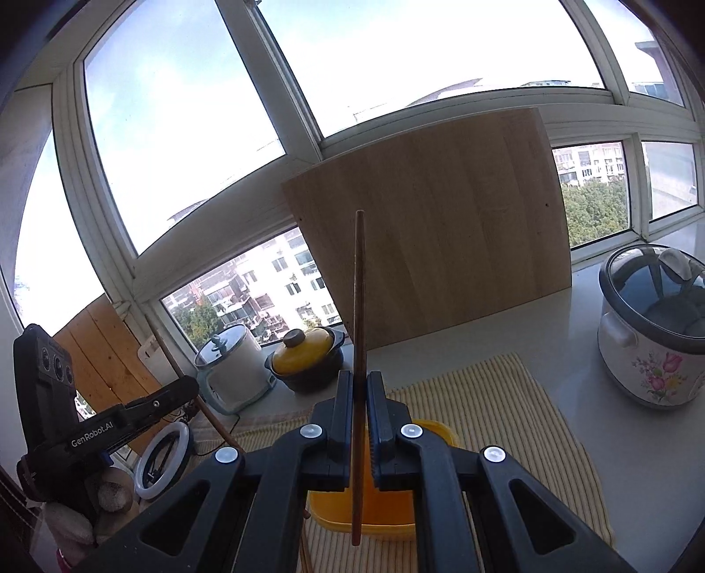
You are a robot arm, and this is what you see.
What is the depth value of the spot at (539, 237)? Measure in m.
0.460 m
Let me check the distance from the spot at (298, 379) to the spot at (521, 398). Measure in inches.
16.5 in
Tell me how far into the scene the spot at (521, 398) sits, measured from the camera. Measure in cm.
34.1 cm
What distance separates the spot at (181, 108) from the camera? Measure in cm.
43.8 cm
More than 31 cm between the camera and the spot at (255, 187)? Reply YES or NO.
YES
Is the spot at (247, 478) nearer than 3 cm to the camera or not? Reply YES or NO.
NO
